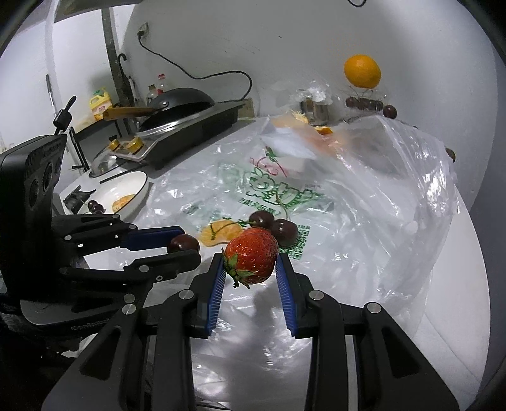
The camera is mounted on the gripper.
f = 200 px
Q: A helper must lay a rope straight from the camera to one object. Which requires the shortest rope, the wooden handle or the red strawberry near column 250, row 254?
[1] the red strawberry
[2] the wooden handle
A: [1] the red strawberry
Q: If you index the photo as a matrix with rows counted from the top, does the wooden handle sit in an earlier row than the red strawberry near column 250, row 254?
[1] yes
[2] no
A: [1] yes
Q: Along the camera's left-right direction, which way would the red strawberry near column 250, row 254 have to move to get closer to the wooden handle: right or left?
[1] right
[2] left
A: [2] left
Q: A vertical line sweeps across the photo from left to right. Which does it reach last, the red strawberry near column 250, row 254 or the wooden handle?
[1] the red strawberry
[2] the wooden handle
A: [1] the red strawberry
